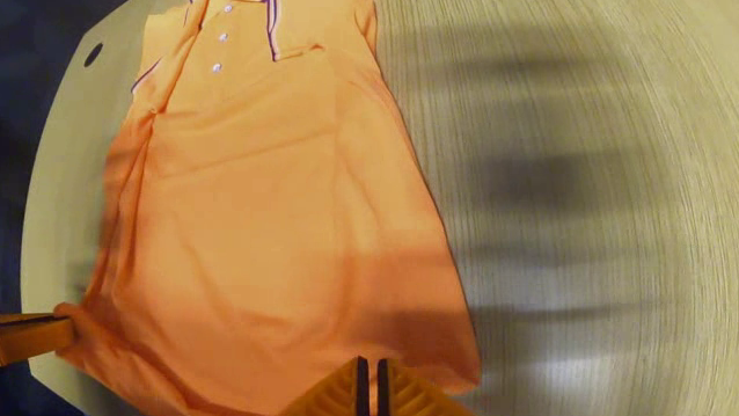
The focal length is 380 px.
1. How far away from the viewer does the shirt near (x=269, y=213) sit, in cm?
22 centimetres
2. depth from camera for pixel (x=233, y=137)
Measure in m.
0.24 metres
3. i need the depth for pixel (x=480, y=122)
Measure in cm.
20 centimetres
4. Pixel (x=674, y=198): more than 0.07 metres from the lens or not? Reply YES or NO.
YES
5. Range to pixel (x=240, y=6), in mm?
297 millimetres
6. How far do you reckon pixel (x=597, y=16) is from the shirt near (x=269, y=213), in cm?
26 centimetres
